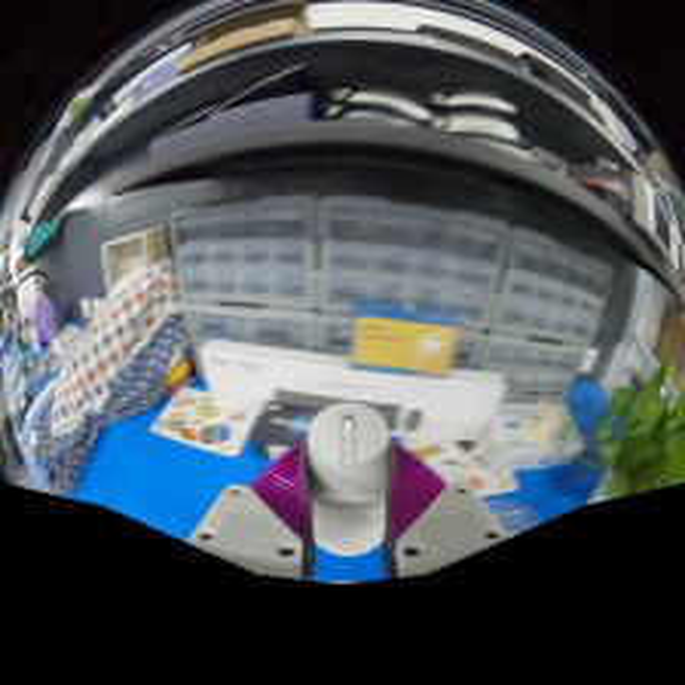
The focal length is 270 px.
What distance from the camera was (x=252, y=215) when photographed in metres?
0.368

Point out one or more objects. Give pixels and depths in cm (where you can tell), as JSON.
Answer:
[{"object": "bench", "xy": [139, 466], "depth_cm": 33.0}, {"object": "white mouse", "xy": [347, 454]}, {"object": "yellow box", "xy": [402, 344], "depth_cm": 36.7}]

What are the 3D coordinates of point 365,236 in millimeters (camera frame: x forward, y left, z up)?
(362, -32, 149)

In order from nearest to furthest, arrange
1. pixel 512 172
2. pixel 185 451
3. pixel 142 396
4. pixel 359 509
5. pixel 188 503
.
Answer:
pixel 359 509 < pixel 512 172 < pixel 188 503 < pixel 185 451 < pixel 142 396

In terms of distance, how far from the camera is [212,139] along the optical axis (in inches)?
7.38

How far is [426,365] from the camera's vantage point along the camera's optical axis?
37.8 cm

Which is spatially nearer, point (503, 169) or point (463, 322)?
point (503, 169)

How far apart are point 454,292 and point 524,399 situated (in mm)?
302

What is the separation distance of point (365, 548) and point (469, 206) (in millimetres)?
582

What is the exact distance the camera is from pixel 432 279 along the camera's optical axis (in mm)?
380

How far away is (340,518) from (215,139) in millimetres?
338

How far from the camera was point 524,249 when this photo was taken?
1.057 ft

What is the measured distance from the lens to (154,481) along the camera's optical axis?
1.034ft

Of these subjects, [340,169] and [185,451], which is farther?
[340,169]

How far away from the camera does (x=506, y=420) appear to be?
15.55 inches

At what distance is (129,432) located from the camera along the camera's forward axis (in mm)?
389

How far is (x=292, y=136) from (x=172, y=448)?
50.6 centimetres

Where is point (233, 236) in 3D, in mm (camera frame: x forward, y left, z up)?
(390, 179, 172)
